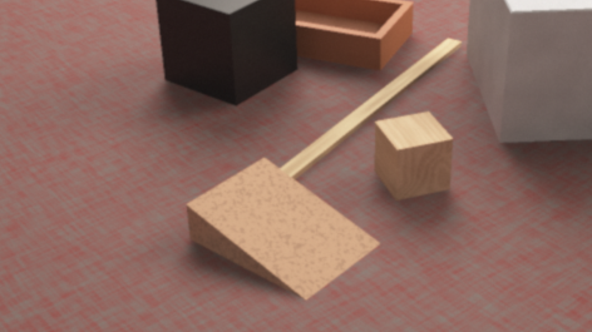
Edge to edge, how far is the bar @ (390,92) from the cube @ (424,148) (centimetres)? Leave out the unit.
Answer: 3.0
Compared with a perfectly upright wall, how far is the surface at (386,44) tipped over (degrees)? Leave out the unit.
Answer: 0
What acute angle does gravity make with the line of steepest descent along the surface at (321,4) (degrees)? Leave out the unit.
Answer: 0
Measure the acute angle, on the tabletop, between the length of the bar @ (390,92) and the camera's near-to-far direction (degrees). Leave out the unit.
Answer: 36
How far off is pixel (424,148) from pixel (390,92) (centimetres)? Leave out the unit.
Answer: 10.6
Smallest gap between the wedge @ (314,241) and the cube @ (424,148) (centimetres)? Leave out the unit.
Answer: 3.3
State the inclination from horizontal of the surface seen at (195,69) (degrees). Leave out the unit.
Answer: 90
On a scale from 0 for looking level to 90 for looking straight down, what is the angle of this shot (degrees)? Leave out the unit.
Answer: 32
